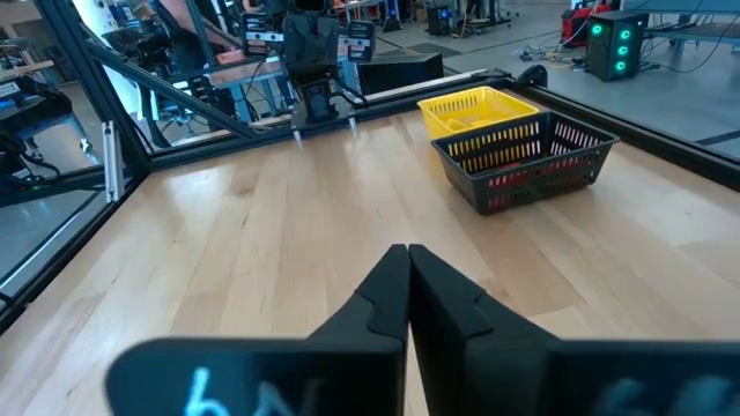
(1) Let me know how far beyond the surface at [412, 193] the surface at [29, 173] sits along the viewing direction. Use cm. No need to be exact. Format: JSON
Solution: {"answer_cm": 26}
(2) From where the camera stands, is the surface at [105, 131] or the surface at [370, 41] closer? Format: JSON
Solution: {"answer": "surface at [370, 41]"}
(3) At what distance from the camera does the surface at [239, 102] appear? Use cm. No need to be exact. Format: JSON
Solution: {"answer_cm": 191}
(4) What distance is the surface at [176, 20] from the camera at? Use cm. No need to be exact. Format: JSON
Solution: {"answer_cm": 187}
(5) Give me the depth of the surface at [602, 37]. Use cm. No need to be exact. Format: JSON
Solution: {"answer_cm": 315}
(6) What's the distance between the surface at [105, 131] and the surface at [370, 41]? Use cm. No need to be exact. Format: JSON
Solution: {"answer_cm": 49}
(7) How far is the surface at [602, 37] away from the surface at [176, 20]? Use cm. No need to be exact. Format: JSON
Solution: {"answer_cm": 328}
